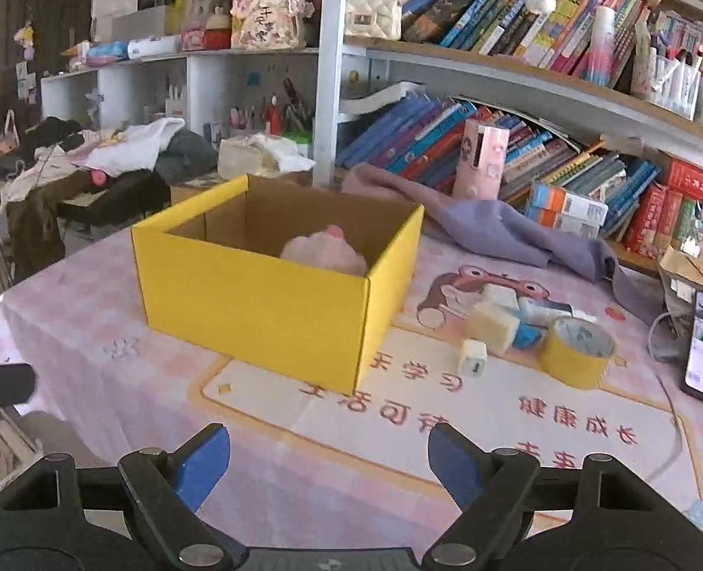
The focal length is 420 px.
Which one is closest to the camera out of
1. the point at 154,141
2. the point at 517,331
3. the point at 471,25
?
the point at 517,331

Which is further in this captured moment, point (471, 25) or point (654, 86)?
point (471, 25)

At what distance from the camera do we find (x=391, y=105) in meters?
0.828

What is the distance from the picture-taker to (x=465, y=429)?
13.52 inches

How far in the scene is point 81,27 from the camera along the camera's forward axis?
1.253m

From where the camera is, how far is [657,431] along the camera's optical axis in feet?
1.148

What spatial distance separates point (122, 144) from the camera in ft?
2.727

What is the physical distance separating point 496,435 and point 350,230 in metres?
0.292

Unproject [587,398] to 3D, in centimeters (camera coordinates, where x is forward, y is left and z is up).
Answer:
(39.1, -25.0, -11.2)

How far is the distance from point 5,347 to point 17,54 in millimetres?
2019

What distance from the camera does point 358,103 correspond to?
78.4 cm

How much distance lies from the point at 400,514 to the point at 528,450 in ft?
0.438

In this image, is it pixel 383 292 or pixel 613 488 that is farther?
pixel 383 292

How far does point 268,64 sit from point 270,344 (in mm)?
994

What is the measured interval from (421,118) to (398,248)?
0.508 m

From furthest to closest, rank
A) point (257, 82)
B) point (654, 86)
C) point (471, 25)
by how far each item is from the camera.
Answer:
point (257, 82) → point (471, 25) → point (654, 86)

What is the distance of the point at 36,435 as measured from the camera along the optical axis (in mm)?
935

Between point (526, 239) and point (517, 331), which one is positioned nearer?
point (517, 331)

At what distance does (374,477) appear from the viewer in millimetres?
293

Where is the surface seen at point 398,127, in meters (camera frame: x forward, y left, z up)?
(0.823, -0.096, 0.321)

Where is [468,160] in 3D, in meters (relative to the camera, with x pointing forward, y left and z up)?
(0.720, -0.207, 0.224)

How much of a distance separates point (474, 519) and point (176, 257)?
35.3 cm

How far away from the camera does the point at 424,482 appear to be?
292 mm
